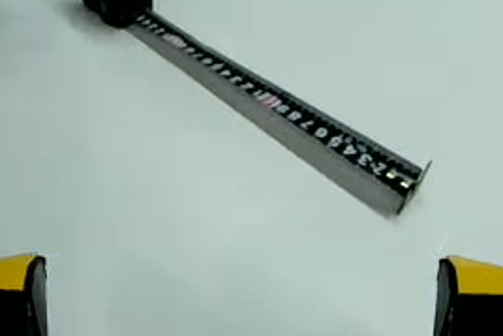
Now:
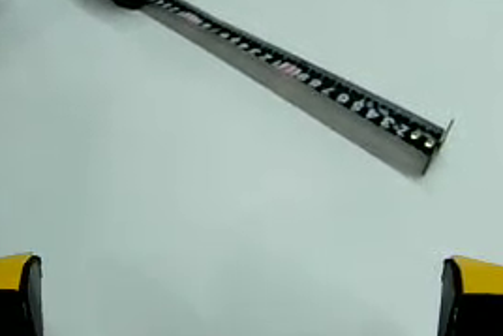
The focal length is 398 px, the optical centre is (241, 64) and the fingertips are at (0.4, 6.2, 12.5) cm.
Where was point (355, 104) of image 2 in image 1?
[333, 139]
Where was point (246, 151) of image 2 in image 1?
[221, 183]
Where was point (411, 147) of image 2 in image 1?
[387, 187]
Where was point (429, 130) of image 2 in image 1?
[406, 169]
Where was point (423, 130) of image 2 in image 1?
[400, 169]
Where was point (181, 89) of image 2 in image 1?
[161, 114]
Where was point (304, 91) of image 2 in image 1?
[283, 124]
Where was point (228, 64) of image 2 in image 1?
[209, 91]
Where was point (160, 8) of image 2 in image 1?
[146, 29]
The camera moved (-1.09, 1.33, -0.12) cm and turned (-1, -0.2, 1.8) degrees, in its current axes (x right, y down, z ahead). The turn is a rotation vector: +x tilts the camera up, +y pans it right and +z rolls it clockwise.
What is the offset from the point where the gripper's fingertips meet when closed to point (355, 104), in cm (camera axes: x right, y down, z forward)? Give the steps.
Same point in image 1: (333, 139)
Lens distortion: small
With the camera's turn undone = (333, 139) rotated by (1, 0.2, -1.8) degrees = (336, 129)
Parallax in y = 129 - 104 = 25 px
Pixels from centre = 129 - 64 = 65 px
Depth = (focal length * move down - pixels from centre * move ahead) / parallax = (398 * 1.33 - 65 * (-0.12)) / 25 = (529.34 - (-7.8)) / 25 = 537.14 / 25 = 21.5 cm
Right of the camera ~ 6.4 cm
Down from the camera ~ 2.2 cm
From the fingertips = (right, down, depth) - fingertips = (6.4, 2.2, 21.5) - (0.4, 6.2, 12.5) = (6.0, -4.0, 9.0) cm
Is that point where the fingertips would close? no
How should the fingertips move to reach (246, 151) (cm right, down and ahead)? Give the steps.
Same point in image 1: (221, 183)
Lens distortion: too large to triangulate
Depth ~ 20.6 cm
Right of the camera = (x - centre x) * depth / focal length = (246 - 241) * 20.6 / 398 = 0.3 cm
Down from the camera = (y - centre y) * depth / focal length = (151 - 64) * 20.6 / 398 = 4.5 cm
From the fingertips = (right, down, depth) - fingertips = (0.3, 4.5, 20.6) - (0.4, 6.2, 12.5) = (-0.1, -1.7, 8.1) cm
Is that point where the fingertips would close? no
